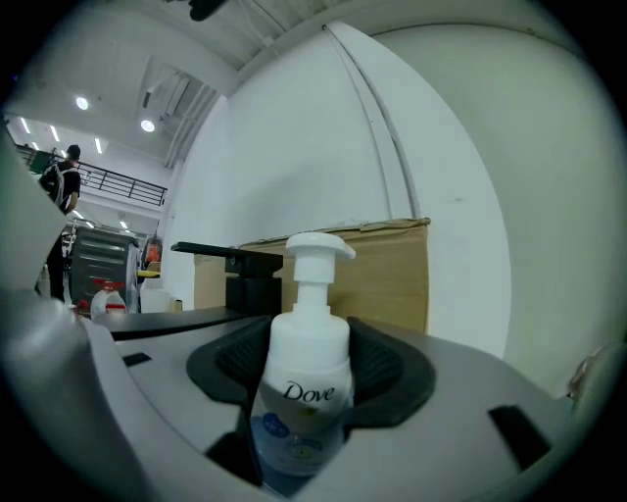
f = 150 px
1. please estimate depth for the pump bottle located at 300,377
around 2.5 inches
2. What distance is the point at 177,196 from the camera at?
around 53.2 inches
3. If I'm looking through this camera, how far away is the point at 314,341?
around 2.6 inches
4. Need depth of the point at 304,136 from the camera.
around 10.9 inches
